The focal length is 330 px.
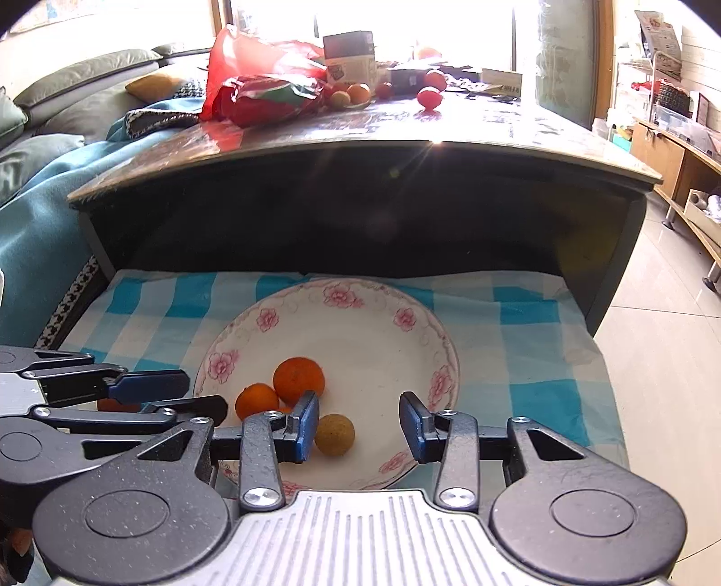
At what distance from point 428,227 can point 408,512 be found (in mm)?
251

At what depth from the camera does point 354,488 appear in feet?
0.535

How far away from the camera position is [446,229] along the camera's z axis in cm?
27.1

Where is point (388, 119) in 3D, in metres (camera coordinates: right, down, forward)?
(0.025, -0.186, 0.273)

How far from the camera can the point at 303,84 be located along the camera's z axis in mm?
286

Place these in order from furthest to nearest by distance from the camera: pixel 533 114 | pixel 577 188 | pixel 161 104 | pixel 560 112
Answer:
pixel 560 112
pixel 161 104
pixel 533 114
pixel 577 188

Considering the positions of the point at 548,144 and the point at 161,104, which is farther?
the point at 161,104

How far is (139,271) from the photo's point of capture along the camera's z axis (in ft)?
1.215

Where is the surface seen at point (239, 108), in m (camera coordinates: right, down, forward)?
(-0.122, -0.210, 0.271)

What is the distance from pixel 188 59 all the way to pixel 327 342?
193.5cm

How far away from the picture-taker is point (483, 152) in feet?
0.673

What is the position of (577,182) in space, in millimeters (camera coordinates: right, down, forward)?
(170, -107, 207)

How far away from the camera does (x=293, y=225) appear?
0.944ft

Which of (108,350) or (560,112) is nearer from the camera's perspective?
(108,350)

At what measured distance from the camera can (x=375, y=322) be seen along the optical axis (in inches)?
10.36

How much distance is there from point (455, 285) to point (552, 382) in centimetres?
12.3

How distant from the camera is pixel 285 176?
0.250 metres

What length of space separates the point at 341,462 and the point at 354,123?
27.2 centimetres

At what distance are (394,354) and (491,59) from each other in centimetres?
263.3

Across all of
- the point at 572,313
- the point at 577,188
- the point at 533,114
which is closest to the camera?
the point at 577,188

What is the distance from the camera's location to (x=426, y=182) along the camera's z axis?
0.241 meters

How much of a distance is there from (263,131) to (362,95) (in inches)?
6.60

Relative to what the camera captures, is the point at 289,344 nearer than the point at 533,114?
Yes
